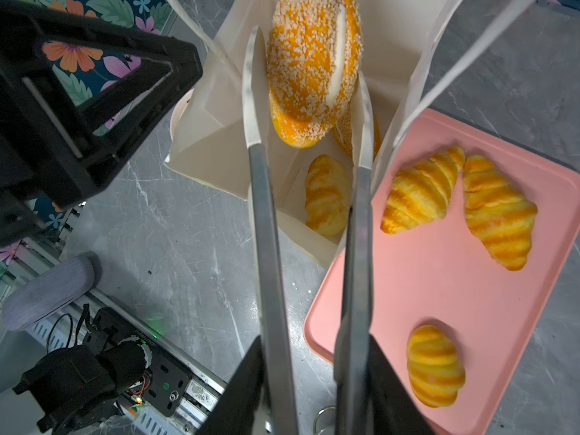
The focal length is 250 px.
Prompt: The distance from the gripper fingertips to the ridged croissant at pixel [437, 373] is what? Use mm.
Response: 303mm.

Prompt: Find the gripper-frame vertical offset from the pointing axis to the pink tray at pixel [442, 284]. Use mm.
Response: 173mm down.

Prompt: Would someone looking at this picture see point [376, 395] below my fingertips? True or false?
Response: True.

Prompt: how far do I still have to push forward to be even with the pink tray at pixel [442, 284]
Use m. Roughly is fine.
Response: 0.21m.

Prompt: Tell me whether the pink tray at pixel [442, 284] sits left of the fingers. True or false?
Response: False.

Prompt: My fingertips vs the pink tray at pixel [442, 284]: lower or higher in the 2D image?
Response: Lower.

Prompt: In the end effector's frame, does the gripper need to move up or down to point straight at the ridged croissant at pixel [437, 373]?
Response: Down.

